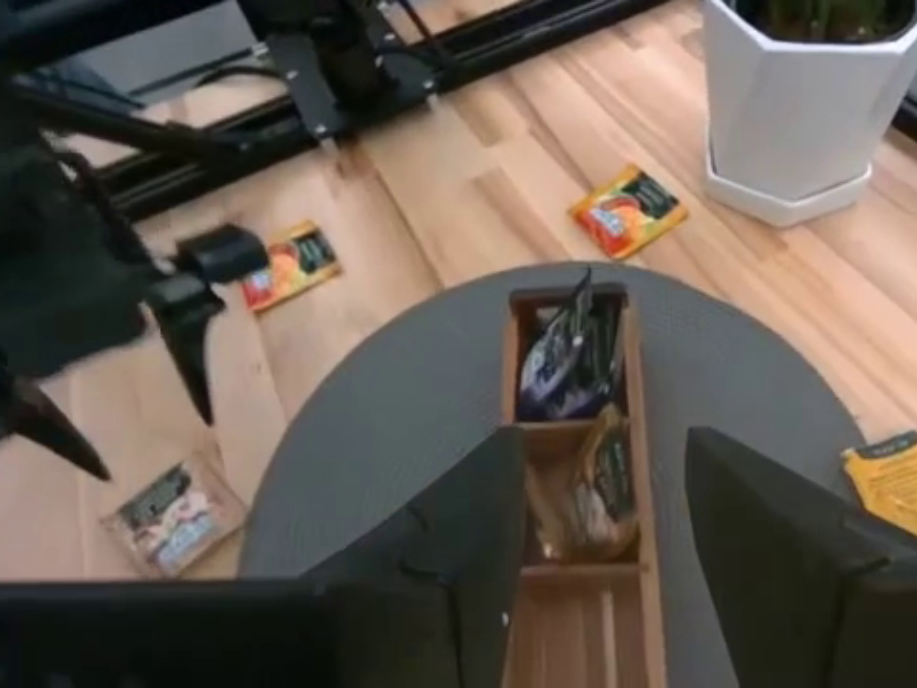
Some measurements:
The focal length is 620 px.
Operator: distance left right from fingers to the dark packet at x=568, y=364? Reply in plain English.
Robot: About 0.3 centimeters to the left, I think.
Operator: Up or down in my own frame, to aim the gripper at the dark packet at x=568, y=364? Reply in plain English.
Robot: It's down in the gripper's frame.
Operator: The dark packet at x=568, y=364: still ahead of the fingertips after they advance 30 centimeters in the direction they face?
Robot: no
